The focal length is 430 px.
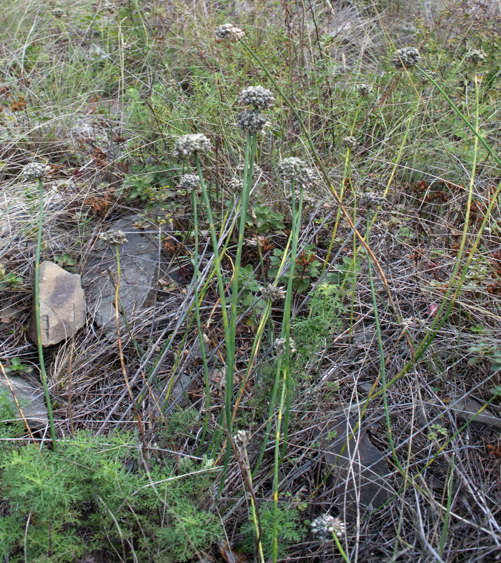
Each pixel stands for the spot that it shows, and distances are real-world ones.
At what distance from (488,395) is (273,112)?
2.17 m

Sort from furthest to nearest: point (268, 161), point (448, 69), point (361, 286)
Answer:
point (448, 69) → point (268, 161) → point (361, 286)

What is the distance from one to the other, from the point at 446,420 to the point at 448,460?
0.78ft

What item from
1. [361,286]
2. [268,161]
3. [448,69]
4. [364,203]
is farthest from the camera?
[448,69]

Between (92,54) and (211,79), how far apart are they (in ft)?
7.06

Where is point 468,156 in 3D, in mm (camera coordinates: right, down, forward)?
(1499, -865, 2951)

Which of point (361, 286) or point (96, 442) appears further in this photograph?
point (361, 286)

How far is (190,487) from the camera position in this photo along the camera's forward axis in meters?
1.53

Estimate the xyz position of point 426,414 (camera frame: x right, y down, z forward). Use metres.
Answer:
(0.83, 0.62, 2.01)

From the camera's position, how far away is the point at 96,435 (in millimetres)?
1834

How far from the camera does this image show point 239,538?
171cm

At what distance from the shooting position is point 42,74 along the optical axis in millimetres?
4188

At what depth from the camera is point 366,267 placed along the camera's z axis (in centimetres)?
263

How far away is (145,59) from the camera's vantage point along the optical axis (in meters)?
3.84

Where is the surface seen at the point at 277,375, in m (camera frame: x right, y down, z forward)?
(0.10, 0.33, 1.53)

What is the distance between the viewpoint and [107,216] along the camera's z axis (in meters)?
3.15

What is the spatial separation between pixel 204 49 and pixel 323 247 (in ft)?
6.93

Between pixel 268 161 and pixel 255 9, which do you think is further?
pixel 255 9

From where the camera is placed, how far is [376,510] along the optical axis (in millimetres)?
1688

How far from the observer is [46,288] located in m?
2.57

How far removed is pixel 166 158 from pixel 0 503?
239 centimetres

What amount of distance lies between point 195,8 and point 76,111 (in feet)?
4.28

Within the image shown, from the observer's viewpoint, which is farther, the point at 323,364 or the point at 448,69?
the point at 448,69
